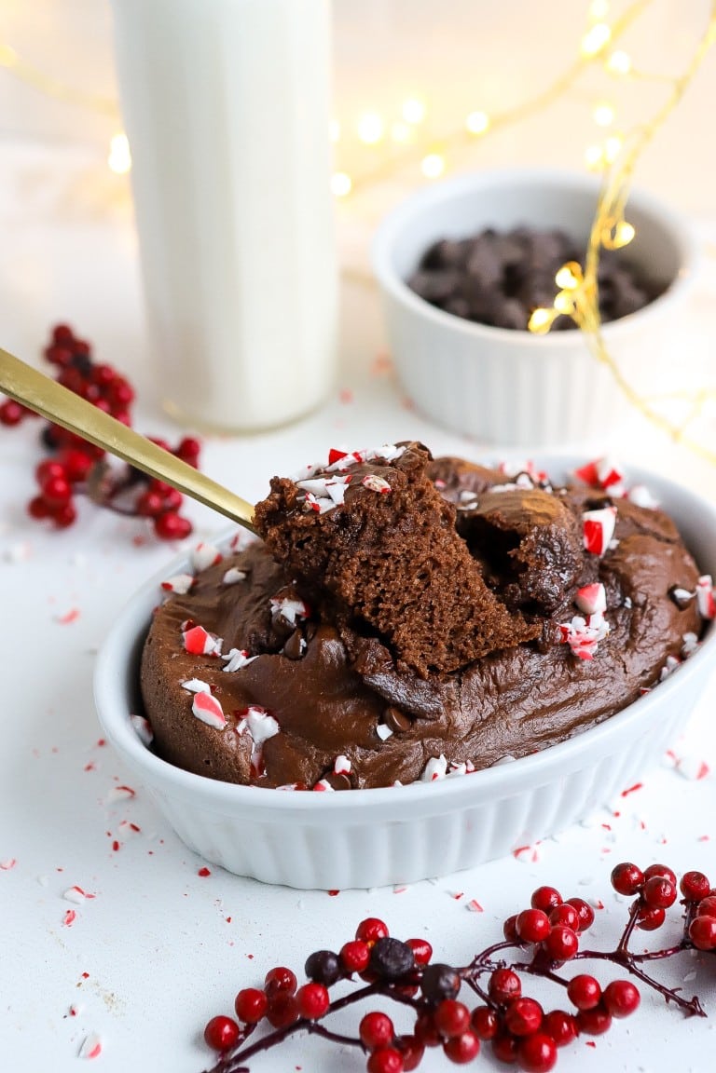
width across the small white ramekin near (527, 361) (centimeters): 8
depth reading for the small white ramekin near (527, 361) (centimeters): 53
